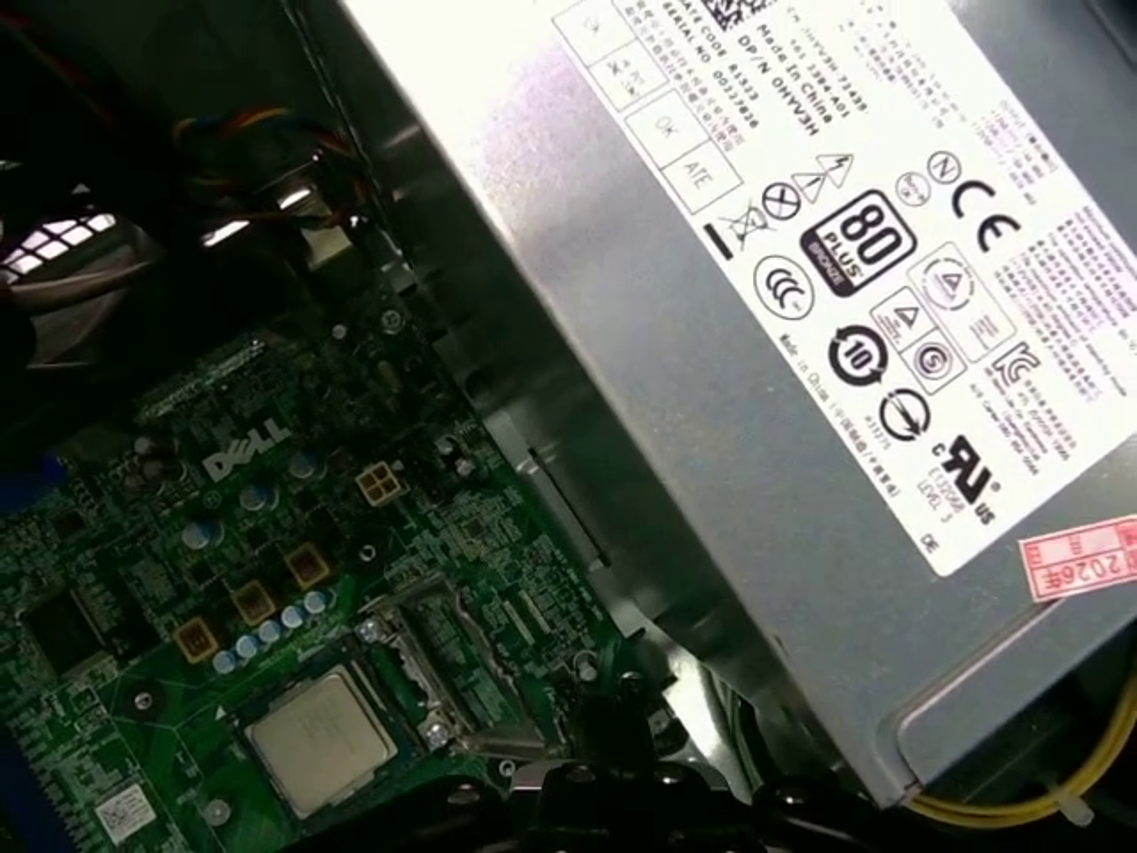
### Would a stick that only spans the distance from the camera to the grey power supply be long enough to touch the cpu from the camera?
No

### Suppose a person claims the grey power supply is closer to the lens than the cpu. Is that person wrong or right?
Right

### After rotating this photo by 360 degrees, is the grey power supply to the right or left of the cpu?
Right

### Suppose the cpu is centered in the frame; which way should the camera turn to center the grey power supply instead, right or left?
Right

